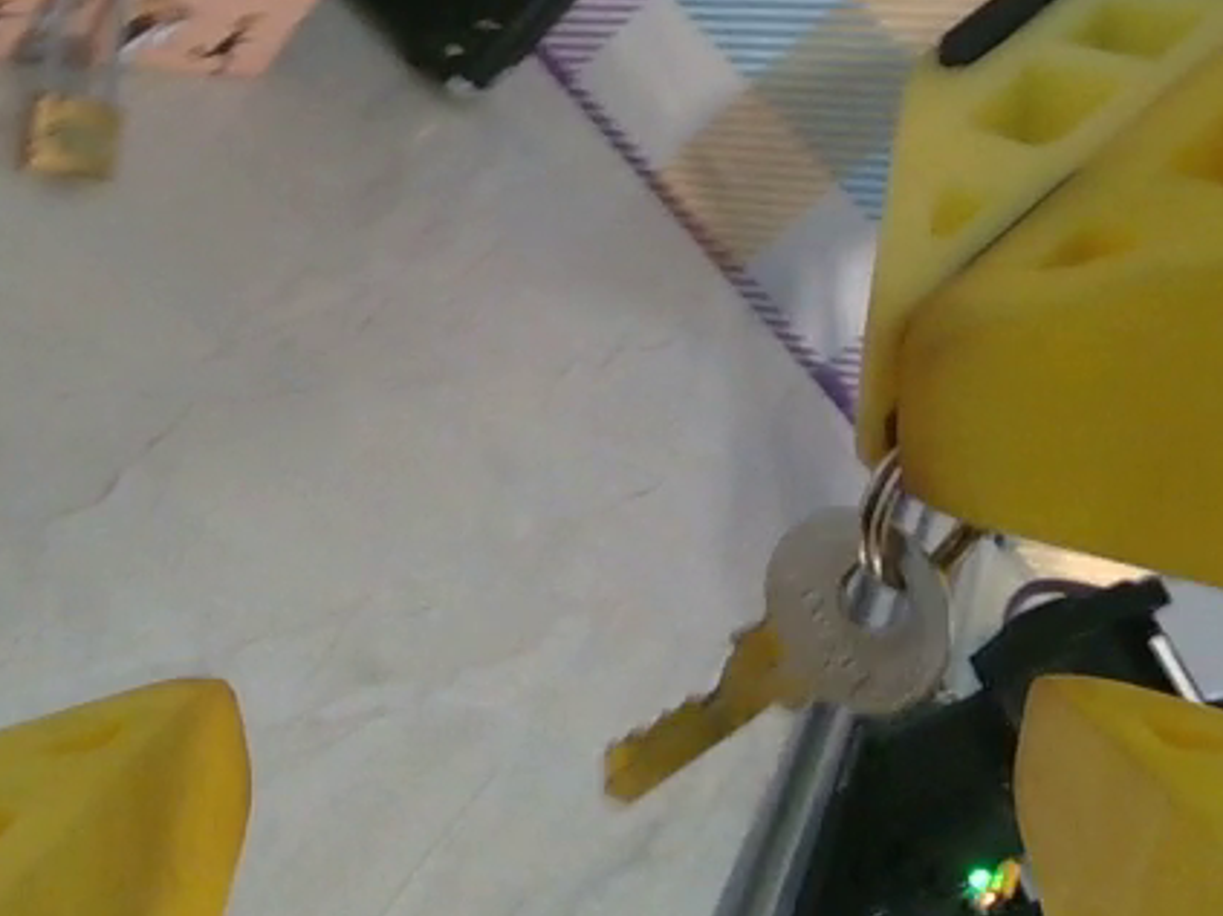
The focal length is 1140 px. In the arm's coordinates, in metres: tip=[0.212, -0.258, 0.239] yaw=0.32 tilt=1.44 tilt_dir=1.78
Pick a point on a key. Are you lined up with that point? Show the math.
Key: at (828, 640)
Spot straight below the gripper: (632, 742)
Error right in the picture ≈ 0.005 m
Error up in the picture ≈ 0.002 m
Picture right, in the arm's axes = (cos(yaw), sin(yaw)) = (cos(0.32), sin(0.32)) = (0.949, 0.315)
Picture up, in the arm's axes = (-sin(yaw), cos(yaw)) = (-0.315, 0.949)
Move = error right · picture right + error up · picture up = 0.005 · (0.949, 0.315) + 0.002 · (-0.315, 0.949) = (0.004, 0.003) m
Goal = tip + move = (0.212, -0.258) + (0.004, 0.003) = (0.216, -0.255) m
Distance to move = √(0.004² + 0.003²) = 0.005 m
Lined up (within 0.02 m)? 0.005 < 0.02, so yes
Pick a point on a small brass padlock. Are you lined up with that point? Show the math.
Small brass padlock: at (70, 134)
Spot straight below the gripper: (632, 742)
Error right in the picture ≈ -0.085 m
Error up in the picture ≈ 0.291 m
Picture right, in the arm's axes = (cos(yaw), sin(yaw)) = (cos(0.32), sin(0.32)) = (0.949, 0.315)
Picture up, in the arm's axes = (-sin(yaw), cos(yaw)) = (-0.315, 0.949)
Move = error right · picture right + error up · picture up = -0.085 · (0.949, 0.315) + 0.291 · (-0.315, 0.949) = (-0.172, 0.249) m
Goal = tip + move = (0.212, -0.258) + (-0.172, 0.249) = (0.040, -0.009) m
Distance to move = √((-0.172)² + 0.249²) = 0.303 m
Lined up (within 0.02 m)? 0.303 ≥ 0.02, so no
